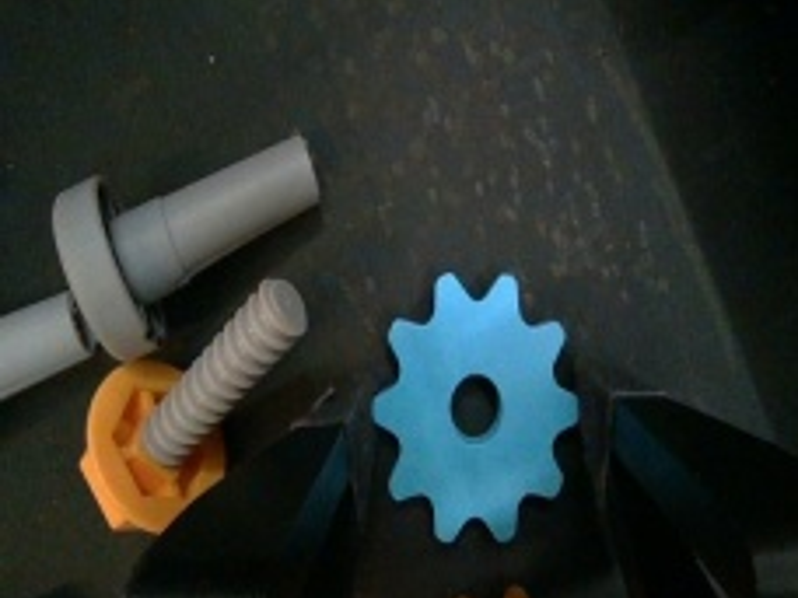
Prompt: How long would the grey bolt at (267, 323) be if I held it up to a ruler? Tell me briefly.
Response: It comes to about 44 mm.

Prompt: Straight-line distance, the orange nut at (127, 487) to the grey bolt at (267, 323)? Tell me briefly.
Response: It's about 43 mm.

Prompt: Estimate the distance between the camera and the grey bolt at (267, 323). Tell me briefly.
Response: 107 mm.

